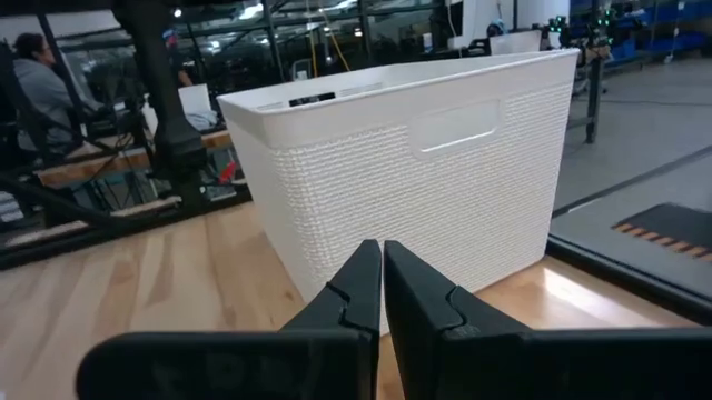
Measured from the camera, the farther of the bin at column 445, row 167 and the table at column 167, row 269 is the table.
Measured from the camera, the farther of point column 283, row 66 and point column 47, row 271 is point column 283, row 66.
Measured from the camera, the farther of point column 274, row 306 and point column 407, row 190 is point column 274, row 306.
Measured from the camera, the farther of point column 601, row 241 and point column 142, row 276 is point column 601, row 241.
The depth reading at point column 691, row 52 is 532.7 cm.
